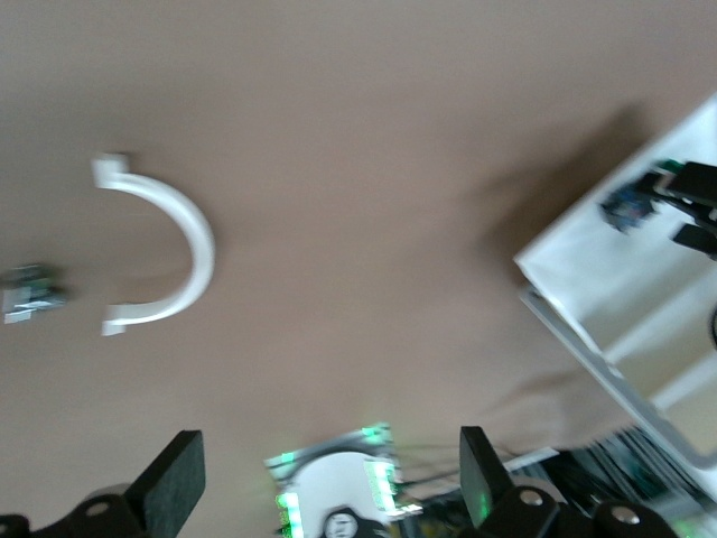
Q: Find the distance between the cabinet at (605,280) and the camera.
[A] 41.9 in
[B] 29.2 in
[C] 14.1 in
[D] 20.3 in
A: [D] 20.3 in
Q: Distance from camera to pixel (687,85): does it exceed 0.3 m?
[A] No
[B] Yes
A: [B] Yes
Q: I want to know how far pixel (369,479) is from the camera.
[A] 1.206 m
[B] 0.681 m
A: [B] 0.681 m
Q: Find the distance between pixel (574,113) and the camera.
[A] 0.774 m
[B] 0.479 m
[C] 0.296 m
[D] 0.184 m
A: [B] 0.479 m
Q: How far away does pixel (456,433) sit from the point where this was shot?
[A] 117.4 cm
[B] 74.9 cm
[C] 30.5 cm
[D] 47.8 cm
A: [B] 74.9 cm
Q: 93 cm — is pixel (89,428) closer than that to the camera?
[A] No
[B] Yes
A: [B] Yes
